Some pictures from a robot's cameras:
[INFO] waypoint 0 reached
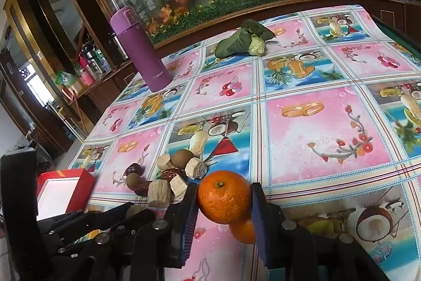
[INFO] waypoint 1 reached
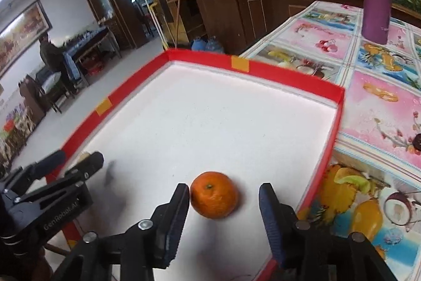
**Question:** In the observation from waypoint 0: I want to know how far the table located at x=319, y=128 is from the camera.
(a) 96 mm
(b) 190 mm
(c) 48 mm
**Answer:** b

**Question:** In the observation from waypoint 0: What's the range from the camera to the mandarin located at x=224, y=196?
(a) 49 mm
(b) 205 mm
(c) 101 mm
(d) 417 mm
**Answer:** c

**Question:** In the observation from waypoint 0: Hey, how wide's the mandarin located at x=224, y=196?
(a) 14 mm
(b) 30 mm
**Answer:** b

